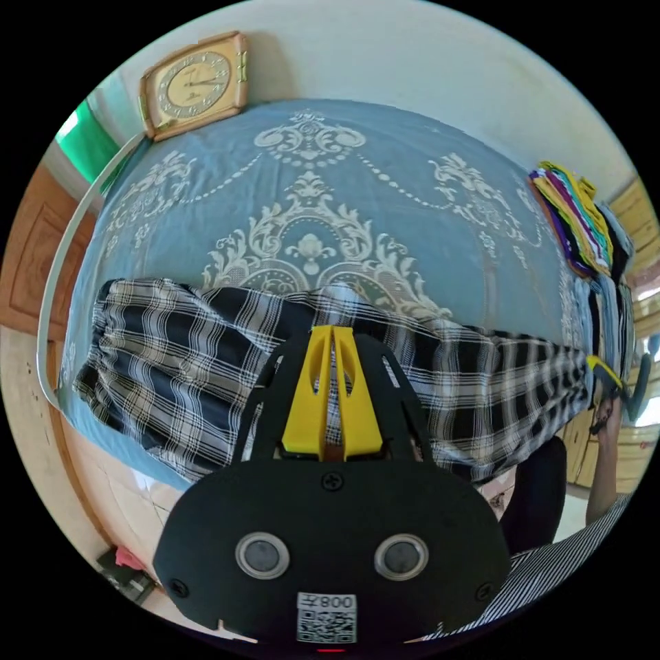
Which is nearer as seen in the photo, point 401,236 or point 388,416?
point 388,416

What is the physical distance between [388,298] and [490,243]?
27.8 cm

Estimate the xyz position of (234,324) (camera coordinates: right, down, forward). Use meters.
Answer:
(-0.113, -0.013, 0.203)

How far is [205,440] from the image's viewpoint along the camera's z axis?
0.183 m

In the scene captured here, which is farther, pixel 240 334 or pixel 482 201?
pixel 482 201

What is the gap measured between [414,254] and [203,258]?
1.025 ft

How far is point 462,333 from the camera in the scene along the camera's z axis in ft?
0.762

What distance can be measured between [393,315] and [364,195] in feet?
0.702

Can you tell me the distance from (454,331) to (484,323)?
0.080 m

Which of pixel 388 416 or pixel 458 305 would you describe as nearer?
pixel 388 416

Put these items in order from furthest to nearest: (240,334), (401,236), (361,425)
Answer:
1. (401,236)
2. (240,334)
3. (361,425)

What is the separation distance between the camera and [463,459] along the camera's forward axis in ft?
0.654

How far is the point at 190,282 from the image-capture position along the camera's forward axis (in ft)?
0.745

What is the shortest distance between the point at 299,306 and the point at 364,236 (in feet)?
0.476

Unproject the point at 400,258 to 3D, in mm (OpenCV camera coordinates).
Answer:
(96, -112, 257)

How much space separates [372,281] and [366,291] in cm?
1.7

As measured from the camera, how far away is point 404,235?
0.866 ft

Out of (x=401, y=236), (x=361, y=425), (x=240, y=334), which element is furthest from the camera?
(x=401, y=236)

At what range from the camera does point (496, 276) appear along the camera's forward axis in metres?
0.270

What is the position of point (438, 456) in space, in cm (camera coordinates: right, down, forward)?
(13.7, 15.8, 20.2)

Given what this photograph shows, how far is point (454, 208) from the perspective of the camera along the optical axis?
287 millimetres

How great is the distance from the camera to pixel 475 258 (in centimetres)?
27.1

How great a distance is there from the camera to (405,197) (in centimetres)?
27.8
